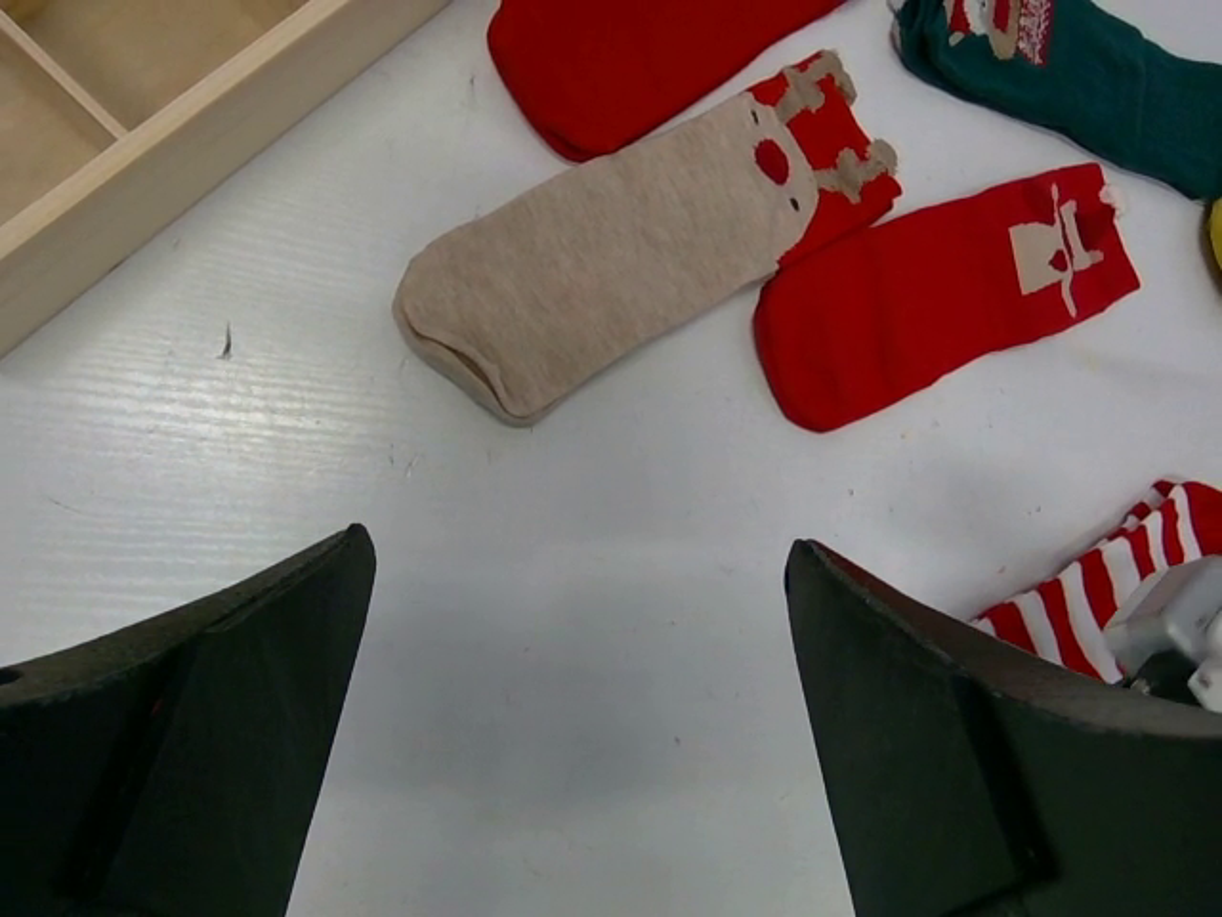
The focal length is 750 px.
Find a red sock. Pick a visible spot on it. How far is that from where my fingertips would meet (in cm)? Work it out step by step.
Where the fingertips would meet: at (578, 552), depth ≈ 14.9 cm
Red sock: at (957, 281), depth ≈ 36.8 cm
Forward = object depth − fingertip depth = 36.8 − 14.9 = 21.9 cm
Right of the fingertips ≈ 17.9 cm
Down from the fingertips ≈ -10.8 cm
Total distance = √(forward² + right² + down²) = √(21.9² + 17.9² + (-10.8)²) = 30.3 cm
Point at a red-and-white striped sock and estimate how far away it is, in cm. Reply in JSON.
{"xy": [1058, 619], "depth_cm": 39.1}
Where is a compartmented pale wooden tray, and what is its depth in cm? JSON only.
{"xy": [134, 100], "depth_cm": 26.2}
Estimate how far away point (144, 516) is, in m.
0.261
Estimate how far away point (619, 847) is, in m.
0.313
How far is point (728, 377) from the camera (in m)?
0.341
